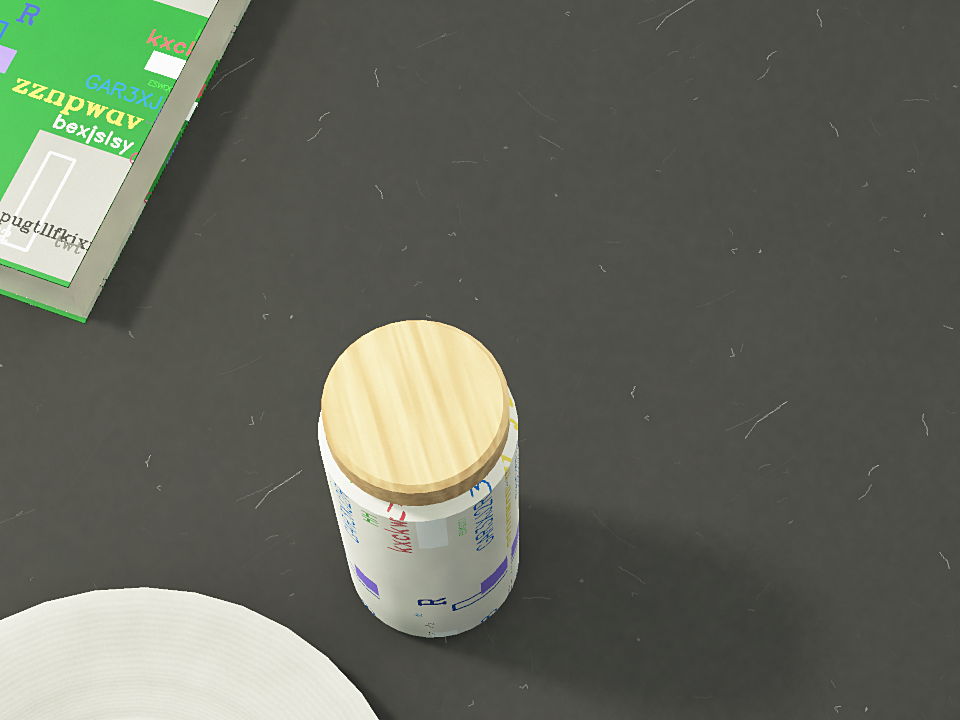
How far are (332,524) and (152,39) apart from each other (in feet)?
0.711

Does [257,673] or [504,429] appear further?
[257,673]

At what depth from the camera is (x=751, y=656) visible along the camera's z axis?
0.741 meters

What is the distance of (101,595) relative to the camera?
0.739 meters

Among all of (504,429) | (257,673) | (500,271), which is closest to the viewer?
(504,429)

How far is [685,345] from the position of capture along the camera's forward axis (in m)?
0.794

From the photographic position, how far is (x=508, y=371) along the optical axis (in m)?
0.791

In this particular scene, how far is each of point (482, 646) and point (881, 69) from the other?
303mm

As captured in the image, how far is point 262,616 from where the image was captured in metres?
0.734

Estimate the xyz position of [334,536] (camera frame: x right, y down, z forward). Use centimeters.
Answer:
(-5.6, 6.7, 76.4)

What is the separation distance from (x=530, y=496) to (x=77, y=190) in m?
0.216

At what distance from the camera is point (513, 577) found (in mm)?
741

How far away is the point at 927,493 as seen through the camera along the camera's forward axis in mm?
766

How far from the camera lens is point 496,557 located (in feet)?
2.270

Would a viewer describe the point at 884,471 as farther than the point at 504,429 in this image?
Yes

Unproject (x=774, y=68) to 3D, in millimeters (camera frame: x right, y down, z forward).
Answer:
(125, -124, 848)

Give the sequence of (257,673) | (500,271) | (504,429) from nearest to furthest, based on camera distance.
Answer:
(504,429) < (257,673) < (500,271)

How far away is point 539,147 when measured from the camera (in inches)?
32.82

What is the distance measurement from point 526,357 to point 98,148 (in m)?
0.190

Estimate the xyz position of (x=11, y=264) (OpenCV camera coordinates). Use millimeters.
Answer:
(-182, -37, 778)

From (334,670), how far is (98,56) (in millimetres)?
274

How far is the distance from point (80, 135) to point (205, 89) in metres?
0.068
